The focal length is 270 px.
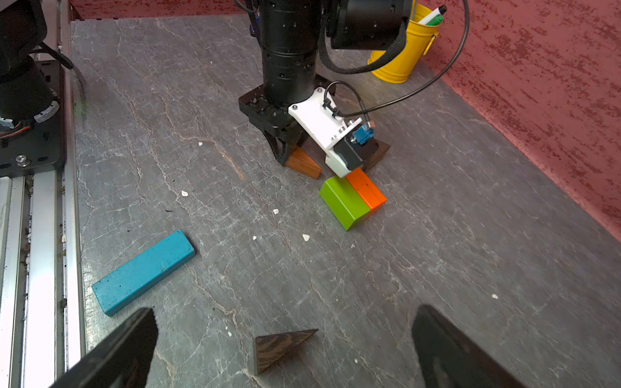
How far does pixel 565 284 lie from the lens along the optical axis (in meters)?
0.41

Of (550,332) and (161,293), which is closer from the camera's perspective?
(161,293)

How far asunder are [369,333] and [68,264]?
314 mm

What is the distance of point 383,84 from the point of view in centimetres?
56.1

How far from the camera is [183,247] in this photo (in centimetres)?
27.3

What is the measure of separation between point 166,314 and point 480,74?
69.3cm

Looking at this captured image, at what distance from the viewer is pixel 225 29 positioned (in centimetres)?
53.1

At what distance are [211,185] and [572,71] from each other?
0.60 metres

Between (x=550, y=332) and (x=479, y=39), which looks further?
(x=479, y=39)

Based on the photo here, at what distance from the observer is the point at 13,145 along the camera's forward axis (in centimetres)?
27.7

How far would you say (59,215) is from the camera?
0.27 m

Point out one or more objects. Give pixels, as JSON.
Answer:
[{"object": "dark wedge", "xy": [377, 153]}]

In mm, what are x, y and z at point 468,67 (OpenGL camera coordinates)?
(340, 261, -608)

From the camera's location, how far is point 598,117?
0.47 metres

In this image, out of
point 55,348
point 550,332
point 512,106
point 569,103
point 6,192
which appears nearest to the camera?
point 55,348

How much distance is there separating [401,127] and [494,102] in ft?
0.79

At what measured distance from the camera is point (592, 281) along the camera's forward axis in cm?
42.2

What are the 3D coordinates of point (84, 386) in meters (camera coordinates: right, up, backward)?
(-0.052, -0.041, -0.059)
